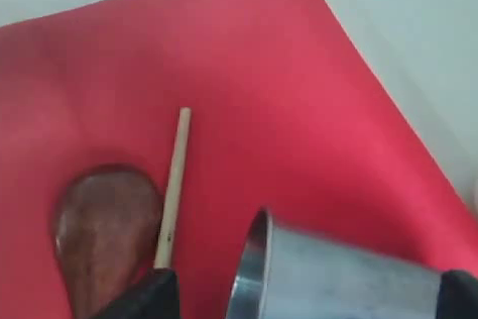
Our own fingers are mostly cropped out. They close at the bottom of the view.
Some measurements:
TCP correction for the red cloth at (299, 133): Left: 0.4 centimeters, up: 0.7 centimeters
Euclidean distance to the chopstick from fingertips: 11.7 centimeters
the red cloth ahead of fingertips along the gripper's axis: 12.2 centimeters
